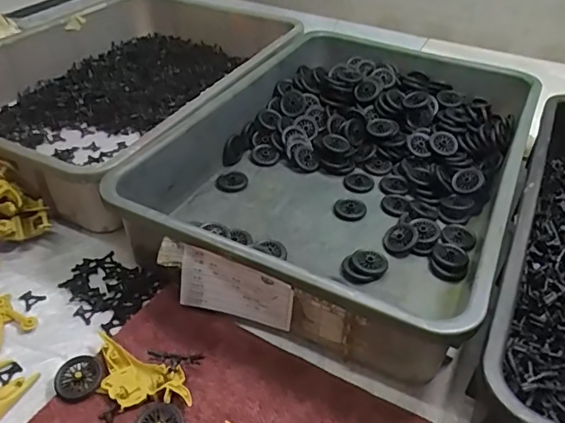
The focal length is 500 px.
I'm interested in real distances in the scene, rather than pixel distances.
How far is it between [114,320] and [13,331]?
0.300 feet

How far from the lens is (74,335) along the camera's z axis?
46.1 centimetres

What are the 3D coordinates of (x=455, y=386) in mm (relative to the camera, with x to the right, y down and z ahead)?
(148, 150, 428)

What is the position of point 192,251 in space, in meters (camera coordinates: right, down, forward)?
(-0.080, 0.035, 0.444)

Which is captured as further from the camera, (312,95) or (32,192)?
(312,95)

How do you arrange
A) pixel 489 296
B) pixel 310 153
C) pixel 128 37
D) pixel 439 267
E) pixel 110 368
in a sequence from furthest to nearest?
pixel 128 37, pixel 310 153, pixel 439 267, pixel 110 368, pixel 489 296

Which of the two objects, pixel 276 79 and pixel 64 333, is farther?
pixel 276 79

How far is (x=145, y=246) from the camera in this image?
1.701ft

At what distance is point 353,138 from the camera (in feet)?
2.278

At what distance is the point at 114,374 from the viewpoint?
418 millimetres

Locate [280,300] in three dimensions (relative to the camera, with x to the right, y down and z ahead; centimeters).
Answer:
(-0.2, 7.8, 43.8)

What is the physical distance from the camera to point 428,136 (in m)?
0.676

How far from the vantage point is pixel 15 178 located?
0.560 m

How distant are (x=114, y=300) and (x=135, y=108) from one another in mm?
363

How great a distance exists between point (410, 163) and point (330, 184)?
4.42 inches

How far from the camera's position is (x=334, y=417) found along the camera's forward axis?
1.323 ft

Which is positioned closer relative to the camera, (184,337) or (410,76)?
(184,337)

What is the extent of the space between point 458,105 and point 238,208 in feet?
1.191

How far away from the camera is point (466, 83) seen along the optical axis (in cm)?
75.0

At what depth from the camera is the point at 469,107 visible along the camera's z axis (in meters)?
0.722

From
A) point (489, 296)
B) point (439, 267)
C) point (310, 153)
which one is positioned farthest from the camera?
point (310, 153)

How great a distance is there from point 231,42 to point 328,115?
1.273 feet

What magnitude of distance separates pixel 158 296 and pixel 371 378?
0.699ft
